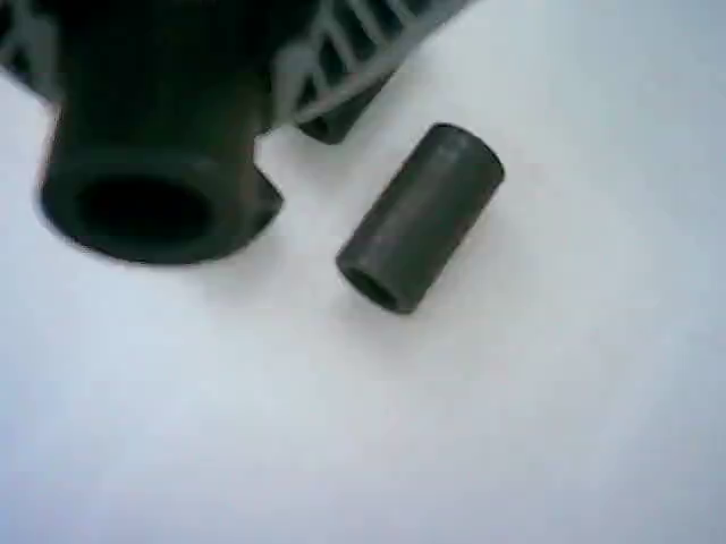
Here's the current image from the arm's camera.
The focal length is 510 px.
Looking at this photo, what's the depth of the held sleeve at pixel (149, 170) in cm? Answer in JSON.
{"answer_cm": 5.5}
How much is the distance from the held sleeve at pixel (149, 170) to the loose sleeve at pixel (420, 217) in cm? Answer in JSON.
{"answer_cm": 14.7}
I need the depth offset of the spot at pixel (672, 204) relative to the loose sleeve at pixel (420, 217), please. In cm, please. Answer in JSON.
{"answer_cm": 5.4}
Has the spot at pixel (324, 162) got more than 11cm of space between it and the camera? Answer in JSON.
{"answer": true}
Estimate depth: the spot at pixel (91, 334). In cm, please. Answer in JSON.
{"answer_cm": 23.9}
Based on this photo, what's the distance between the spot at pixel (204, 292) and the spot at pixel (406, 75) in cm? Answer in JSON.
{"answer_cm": 13.6}
